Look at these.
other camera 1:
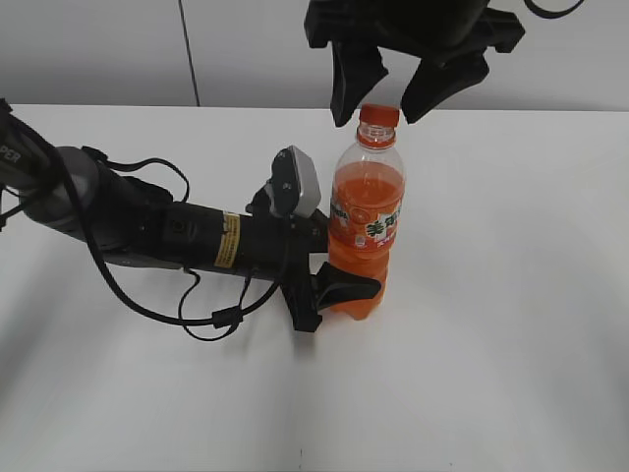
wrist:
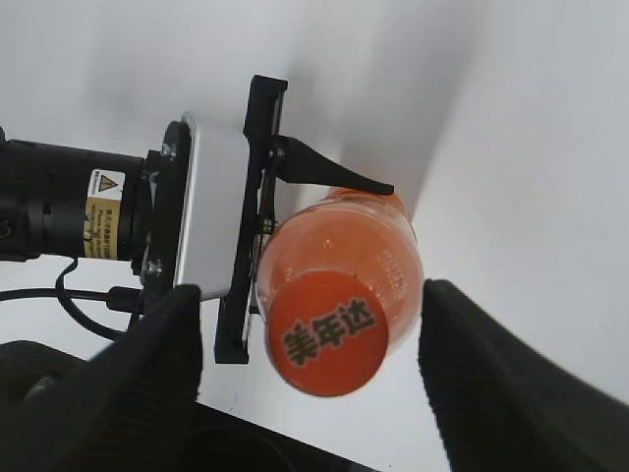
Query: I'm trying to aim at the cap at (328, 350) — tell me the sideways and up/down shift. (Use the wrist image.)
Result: Right by 0.003 meters, down by 0.002 meters
